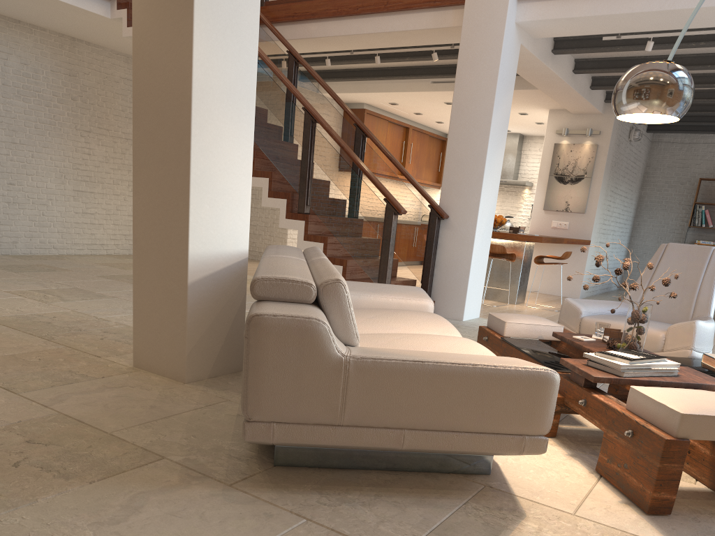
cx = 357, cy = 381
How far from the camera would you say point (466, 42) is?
586cm

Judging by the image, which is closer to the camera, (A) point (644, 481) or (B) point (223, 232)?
(A) point (644, 481)

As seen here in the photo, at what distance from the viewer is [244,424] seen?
81.4 inches

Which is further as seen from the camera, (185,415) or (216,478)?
(185,415)

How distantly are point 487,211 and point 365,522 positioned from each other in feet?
16.3

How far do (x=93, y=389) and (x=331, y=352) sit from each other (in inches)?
64.5

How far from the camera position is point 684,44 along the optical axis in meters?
6.05

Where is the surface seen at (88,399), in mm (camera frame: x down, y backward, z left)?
(87, -2925, 1293)

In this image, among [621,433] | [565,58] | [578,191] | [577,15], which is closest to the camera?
[621,433]

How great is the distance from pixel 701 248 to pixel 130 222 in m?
7.98

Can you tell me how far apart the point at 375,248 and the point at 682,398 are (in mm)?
3783

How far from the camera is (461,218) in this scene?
6.19m

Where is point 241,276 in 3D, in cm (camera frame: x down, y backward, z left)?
(-60, -349, 67)

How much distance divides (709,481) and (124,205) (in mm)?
8980

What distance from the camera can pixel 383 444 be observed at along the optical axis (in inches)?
84.4

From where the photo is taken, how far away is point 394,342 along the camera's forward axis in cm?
282

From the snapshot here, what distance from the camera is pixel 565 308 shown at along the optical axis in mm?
4538

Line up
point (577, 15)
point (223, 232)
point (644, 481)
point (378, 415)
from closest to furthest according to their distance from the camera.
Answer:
point (378, 415)
point (644, 481)
point (223, 232)
point (577, 15)

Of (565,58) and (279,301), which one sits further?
(565,58)

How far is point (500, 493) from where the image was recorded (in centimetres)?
235

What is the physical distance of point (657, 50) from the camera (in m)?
6.79

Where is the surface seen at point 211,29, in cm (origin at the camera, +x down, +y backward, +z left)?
(-170, -294, 71)

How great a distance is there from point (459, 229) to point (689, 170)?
7.74 metres
